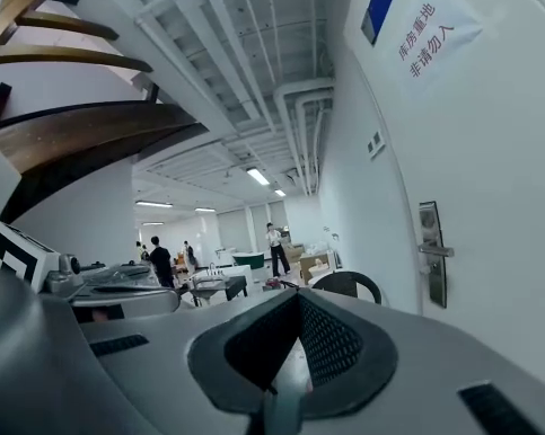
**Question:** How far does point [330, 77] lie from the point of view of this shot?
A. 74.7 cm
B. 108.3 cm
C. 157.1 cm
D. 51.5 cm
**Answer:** B.

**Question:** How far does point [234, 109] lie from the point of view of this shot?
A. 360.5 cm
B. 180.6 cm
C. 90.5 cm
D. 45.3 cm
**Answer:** B.

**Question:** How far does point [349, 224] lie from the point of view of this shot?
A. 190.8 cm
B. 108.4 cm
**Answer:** A.

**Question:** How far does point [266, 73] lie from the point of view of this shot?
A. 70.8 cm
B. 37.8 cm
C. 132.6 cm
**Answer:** C.

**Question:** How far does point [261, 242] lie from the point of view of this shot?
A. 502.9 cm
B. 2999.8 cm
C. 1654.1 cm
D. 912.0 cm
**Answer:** A.

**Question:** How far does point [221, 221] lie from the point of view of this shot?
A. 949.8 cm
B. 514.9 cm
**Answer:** B.

